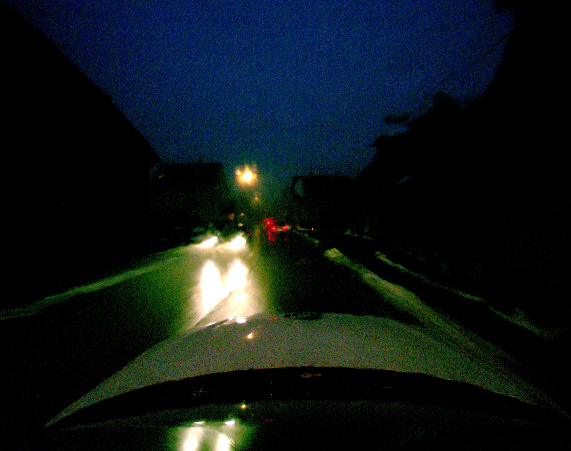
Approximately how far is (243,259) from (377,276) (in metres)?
5.89

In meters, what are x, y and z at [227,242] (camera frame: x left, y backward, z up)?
(2.91, -12.31, -0.87)

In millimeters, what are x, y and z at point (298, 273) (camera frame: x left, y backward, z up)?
(-401, -7227, -1455)

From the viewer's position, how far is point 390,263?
888cm

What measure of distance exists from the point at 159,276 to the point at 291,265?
429cm

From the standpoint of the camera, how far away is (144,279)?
6951 mm

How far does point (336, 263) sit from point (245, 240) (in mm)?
5523

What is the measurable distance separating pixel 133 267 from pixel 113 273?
0.94 meters

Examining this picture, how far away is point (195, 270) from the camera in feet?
26.0

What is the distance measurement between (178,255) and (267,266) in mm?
5134

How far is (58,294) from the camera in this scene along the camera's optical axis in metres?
5.37

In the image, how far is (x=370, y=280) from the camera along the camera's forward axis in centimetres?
628

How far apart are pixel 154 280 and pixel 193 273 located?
107 centimetres

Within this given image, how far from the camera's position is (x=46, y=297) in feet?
16.9

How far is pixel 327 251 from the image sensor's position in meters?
11.1

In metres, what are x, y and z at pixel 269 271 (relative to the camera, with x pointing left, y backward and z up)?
(0.49, -7.67, -1.44)

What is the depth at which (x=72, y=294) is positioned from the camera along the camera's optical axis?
5539 millimetres

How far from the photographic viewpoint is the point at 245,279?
664 cm
